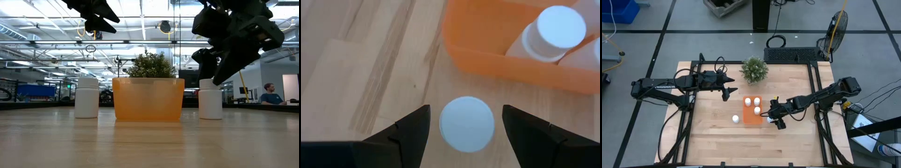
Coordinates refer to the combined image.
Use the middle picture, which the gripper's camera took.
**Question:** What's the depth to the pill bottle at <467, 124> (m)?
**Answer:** 0.101

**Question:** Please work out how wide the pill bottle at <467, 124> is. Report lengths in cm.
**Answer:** 3.7

